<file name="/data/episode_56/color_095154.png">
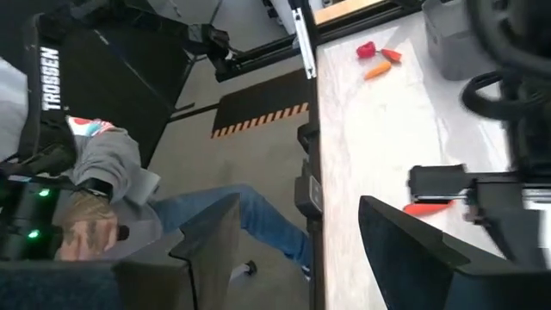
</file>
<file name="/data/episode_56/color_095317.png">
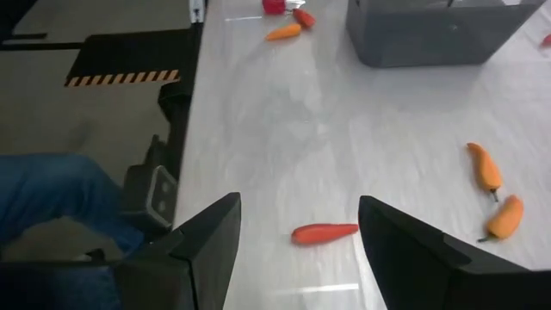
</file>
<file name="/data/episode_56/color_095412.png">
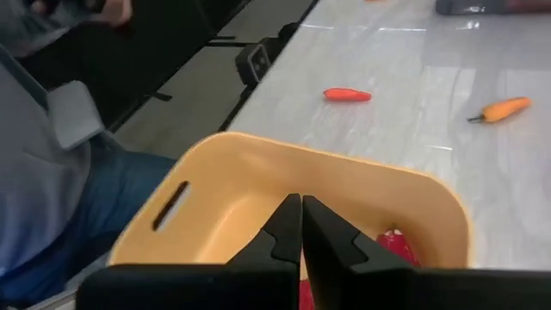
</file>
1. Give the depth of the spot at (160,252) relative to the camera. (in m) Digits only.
0.2
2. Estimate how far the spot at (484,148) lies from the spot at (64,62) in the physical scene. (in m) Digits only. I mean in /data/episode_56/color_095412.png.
2.1
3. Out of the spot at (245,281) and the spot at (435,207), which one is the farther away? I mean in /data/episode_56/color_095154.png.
spot at (245,281)
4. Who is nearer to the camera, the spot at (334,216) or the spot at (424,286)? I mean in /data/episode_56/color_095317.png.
spot at (424,286)
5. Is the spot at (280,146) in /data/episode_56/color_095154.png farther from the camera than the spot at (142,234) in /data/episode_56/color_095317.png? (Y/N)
Y
